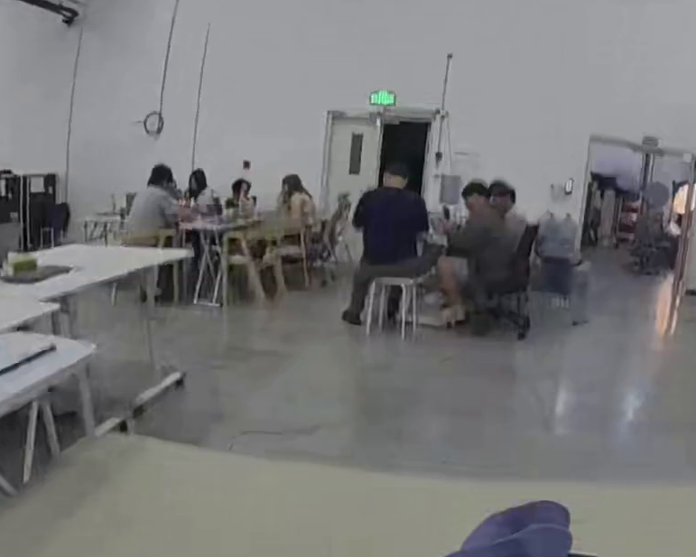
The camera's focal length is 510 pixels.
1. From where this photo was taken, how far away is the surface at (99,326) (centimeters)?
Approximately 415.2cm
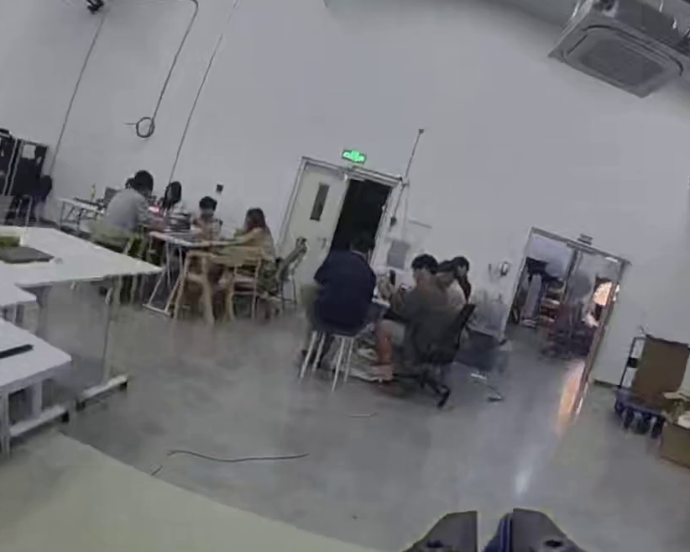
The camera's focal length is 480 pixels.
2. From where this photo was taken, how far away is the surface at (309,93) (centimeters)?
Approximately 689.3cm
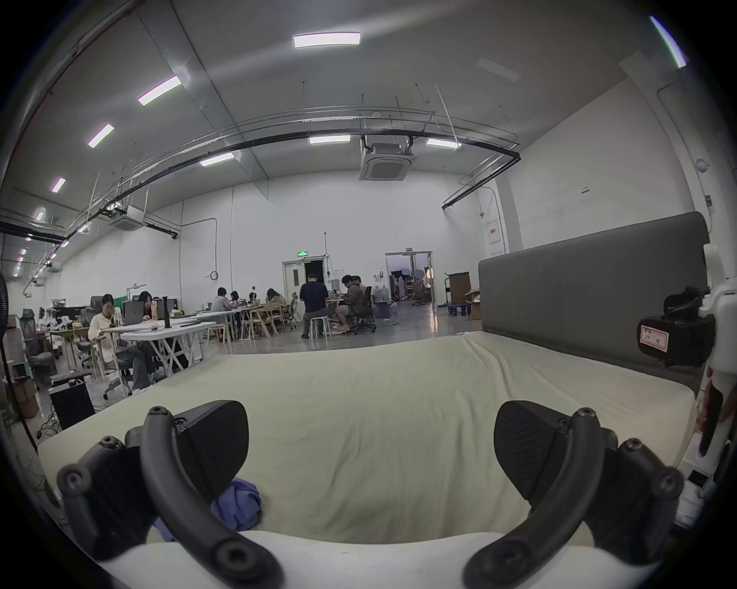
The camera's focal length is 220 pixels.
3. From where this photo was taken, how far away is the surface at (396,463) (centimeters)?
Approximately 36.9cm
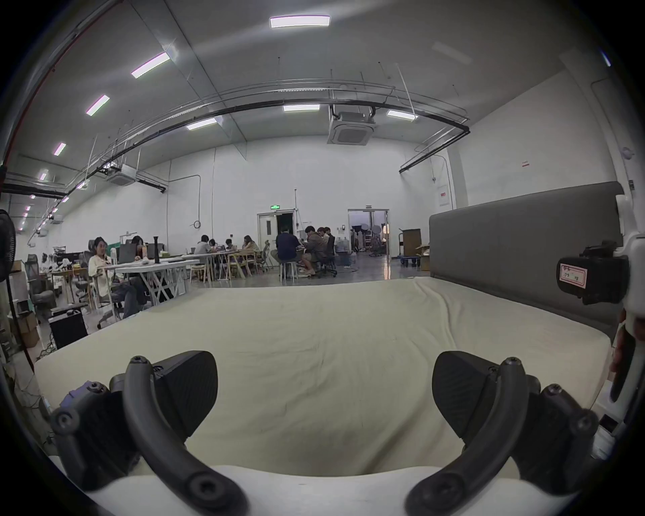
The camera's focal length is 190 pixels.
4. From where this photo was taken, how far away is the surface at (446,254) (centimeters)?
Approximately 122.5cm
